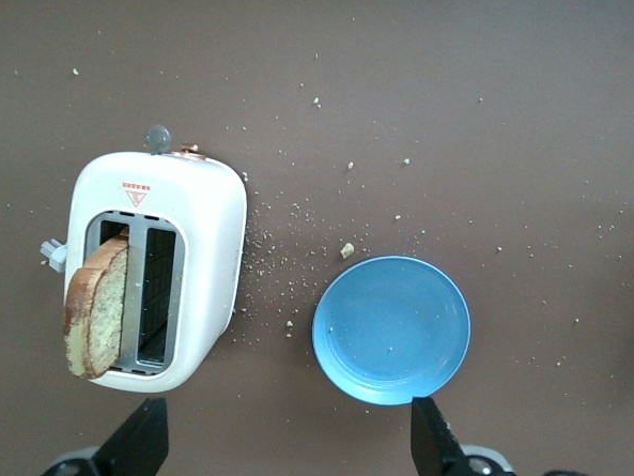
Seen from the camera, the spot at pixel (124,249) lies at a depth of three hundred fifty-five millimetres.
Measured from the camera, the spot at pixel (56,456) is five hundred seventy millimetres away.
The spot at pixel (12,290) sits five hundred thirty-three millimetres from the camera.
